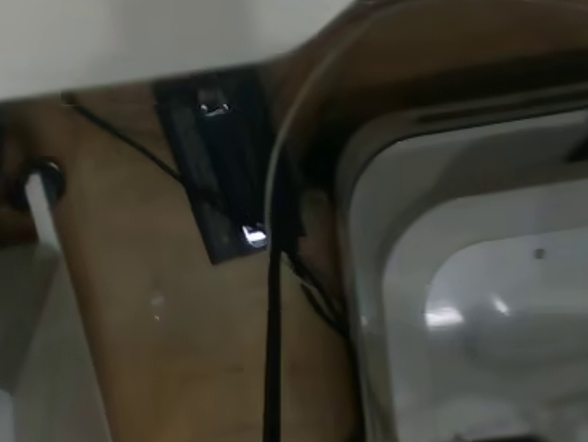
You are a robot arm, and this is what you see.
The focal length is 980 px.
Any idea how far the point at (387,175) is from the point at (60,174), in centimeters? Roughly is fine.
Approx. 46 centimeters
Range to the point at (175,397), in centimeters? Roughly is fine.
Approx. 130 centimeters
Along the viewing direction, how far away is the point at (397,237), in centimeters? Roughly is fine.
Approx. 70 centimeters
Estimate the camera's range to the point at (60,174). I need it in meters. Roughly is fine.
Approx. 1.16 meters
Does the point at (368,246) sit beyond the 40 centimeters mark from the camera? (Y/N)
Y
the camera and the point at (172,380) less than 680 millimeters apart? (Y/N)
N
